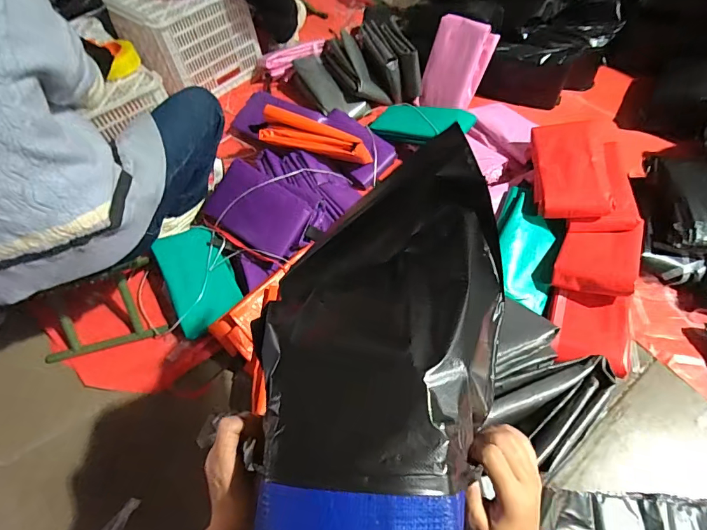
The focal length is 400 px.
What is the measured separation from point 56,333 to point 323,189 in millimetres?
758

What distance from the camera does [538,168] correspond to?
1.051m

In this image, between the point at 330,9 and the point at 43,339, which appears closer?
the point at 43,339

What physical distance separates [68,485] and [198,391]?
298mm

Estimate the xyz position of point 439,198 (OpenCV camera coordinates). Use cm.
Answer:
(10.0, -7.8, 45.2)

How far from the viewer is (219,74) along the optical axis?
1477 millimetres

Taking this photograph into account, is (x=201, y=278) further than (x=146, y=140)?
Yes

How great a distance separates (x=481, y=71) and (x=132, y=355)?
137.5cm

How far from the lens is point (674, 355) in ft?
3.020

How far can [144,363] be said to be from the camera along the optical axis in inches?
39.40

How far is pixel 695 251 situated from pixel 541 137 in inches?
19.20

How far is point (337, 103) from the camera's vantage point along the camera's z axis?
1439 millimetres

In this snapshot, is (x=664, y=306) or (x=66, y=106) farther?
(x=664, y=306)

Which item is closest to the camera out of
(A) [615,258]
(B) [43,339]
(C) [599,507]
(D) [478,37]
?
(C) [599,507]

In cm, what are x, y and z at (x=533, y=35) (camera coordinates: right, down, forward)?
(64.2, -82.2, 137.4)

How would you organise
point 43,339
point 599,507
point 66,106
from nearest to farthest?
point 66,106 → point 599,507 → point 43,339

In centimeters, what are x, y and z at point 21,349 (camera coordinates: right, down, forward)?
(-86.8, 22.0, 105.6)

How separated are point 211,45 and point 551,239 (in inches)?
52.07

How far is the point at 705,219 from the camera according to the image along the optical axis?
3.150 ft

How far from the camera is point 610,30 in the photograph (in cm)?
131.1

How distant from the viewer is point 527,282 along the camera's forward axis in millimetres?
998

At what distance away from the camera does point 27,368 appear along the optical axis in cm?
102.2

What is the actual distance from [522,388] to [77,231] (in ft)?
2.752
